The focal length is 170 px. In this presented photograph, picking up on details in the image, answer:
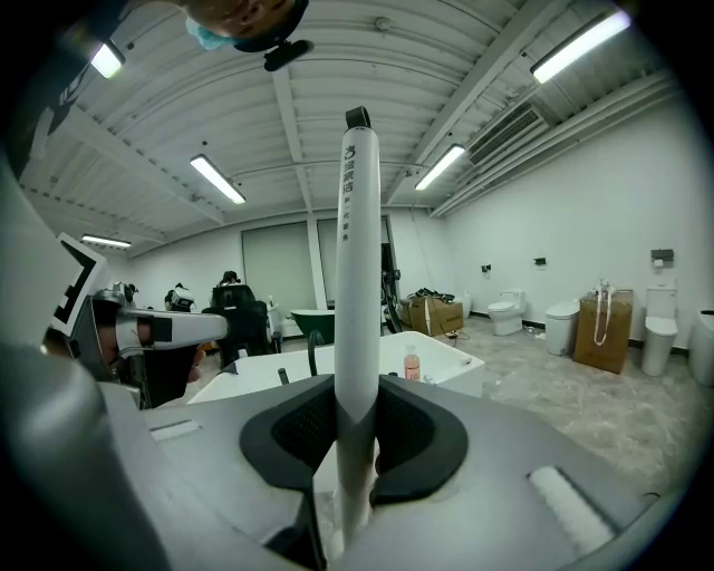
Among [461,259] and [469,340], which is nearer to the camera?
[469,340]

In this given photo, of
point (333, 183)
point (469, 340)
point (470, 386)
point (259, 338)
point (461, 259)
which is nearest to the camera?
point (470, 386)

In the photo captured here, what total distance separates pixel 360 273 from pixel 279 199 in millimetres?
3512

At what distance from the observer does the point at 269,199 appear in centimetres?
271.0

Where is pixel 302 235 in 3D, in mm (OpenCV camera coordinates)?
(-1146, -1118, 3387)

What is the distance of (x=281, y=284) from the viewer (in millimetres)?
3330

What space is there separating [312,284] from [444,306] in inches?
99.56

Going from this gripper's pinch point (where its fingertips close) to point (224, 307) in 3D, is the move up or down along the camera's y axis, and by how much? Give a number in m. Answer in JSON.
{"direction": "down", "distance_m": 0.080}

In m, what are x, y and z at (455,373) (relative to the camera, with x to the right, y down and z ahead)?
(0.439, 0.376, 0.641)

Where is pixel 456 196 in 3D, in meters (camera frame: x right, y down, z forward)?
(1.859, -1.713, 2.643)

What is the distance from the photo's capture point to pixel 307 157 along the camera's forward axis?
6.232ft

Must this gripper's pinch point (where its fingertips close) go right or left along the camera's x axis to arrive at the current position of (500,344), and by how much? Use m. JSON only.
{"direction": "right", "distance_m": 1.858}

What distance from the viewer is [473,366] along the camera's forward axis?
65.1cm

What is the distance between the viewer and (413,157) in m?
1.981

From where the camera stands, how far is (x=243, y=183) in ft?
6.787

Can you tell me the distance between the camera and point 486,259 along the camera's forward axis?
268.1 centimetres

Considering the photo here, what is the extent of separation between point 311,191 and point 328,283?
1861mm

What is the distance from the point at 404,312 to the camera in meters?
3.161

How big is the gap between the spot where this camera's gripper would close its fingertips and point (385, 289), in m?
1.721

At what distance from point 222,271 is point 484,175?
5138mm

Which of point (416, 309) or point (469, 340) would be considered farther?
point (416, 309)

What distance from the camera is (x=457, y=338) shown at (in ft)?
7.261

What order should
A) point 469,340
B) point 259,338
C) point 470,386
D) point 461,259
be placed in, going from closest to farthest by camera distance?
point 470,386 → point 259,338 → point 469,340 → point 461,259

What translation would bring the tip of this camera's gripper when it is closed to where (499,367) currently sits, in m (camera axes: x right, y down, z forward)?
(1.430, 0.738, 1.190)

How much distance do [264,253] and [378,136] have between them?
9.713 ft

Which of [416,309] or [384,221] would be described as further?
[384,221]

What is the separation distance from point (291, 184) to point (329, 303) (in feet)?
7.818
